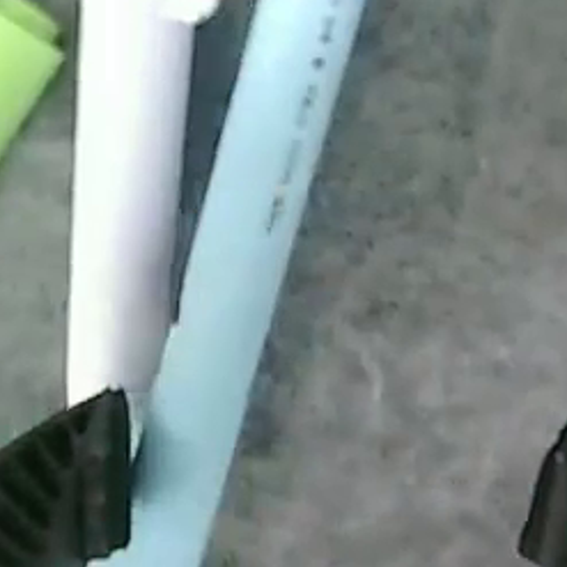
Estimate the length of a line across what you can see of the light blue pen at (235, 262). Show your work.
Actual size ≈ 1.0 cm
Edges: (192, 250), (282, 276)
Size in the image = √((282 − 192)² + (276 − 250)²) = 94 px
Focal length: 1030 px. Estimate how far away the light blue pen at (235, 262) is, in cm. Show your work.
Depth = focal length × actual size / size in the image = 1030 × 1.0 / 94 = 11.0 cm
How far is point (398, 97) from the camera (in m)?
0.124
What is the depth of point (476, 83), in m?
0.123
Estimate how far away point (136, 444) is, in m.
0.131
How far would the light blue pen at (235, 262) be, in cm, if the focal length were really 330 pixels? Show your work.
Depth = focal length × actual size / size in the image = 330 × 1.0 / 94 = 3.5 cm
